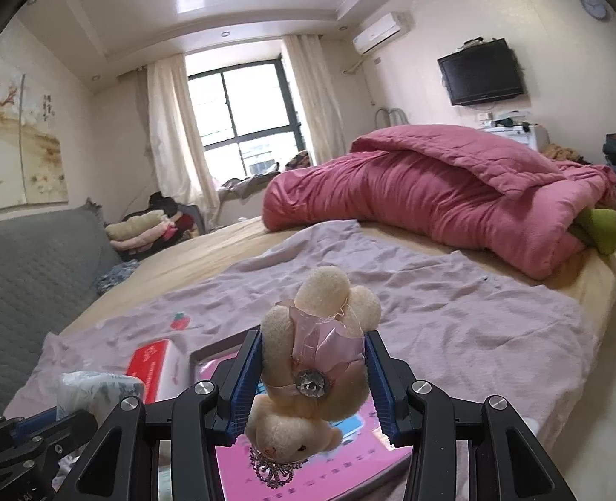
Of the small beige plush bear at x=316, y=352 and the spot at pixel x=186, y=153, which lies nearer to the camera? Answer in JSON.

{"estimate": "small beige plush bear at x=316, y=352"}

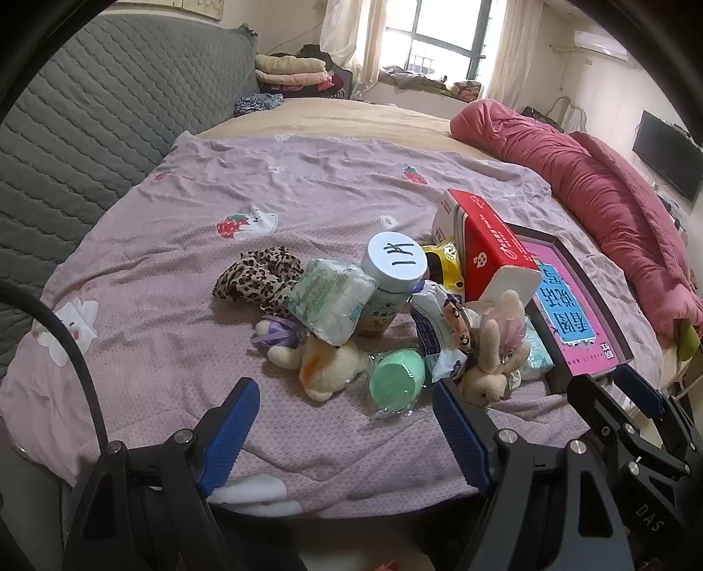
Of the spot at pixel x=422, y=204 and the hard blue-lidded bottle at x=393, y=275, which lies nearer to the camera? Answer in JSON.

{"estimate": "hard blue-lidded bottle at x=393, y=275"}

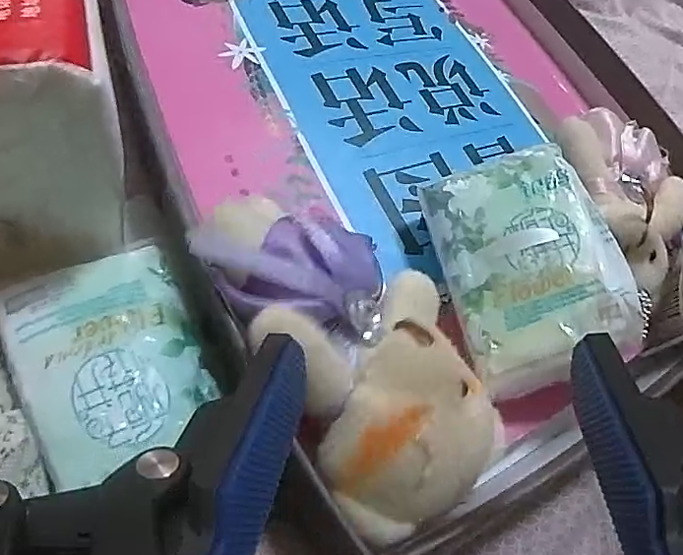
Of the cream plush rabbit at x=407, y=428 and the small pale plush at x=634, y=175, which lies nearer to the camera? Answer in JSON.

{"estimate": "cream plush rabbit"}

